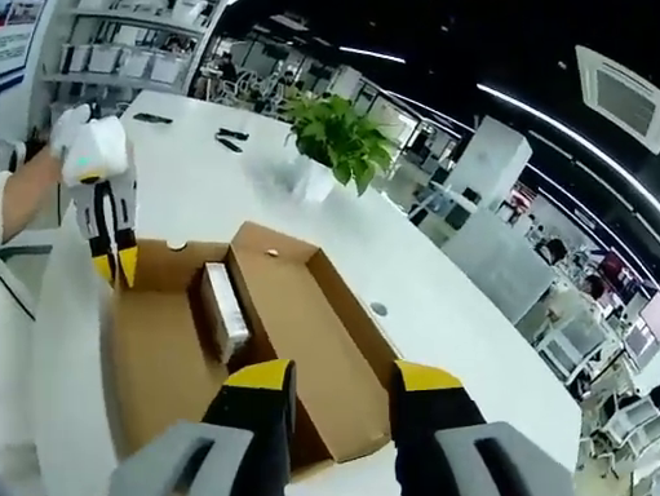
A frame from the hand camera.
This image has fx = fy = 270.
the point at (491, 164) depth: 15.1 ft
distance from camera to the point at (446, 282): 2.7 ft
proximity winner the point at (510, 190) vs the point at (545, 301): The point at (545, 301)
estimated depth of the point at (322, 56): 15.3 ft
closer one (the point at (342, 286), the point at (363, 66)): The point at (342, 286)
